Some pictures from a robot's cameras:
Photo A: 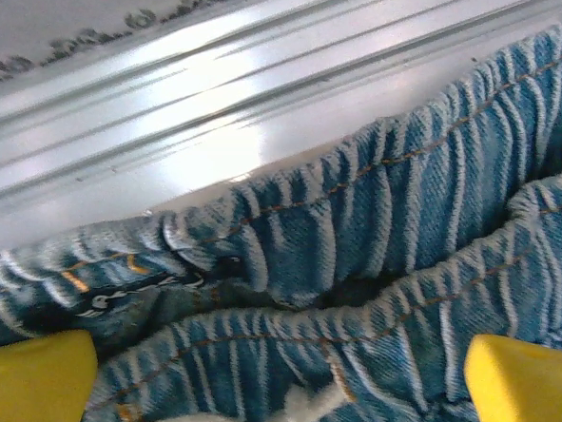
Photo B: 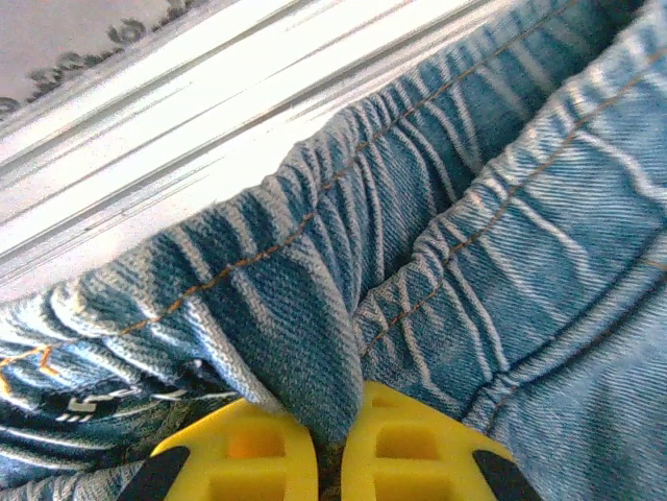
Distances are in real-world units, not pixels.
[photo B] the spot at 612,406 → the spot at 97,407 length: 13 cm
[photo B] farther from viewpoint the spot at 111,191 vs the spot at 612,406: the spot at 111,191
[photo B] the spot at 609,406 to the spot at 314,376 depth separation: 4 cm
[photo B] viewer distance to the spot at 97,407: 10 cm
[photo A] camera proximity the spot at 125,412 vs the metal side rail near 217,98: the spot at 125,412
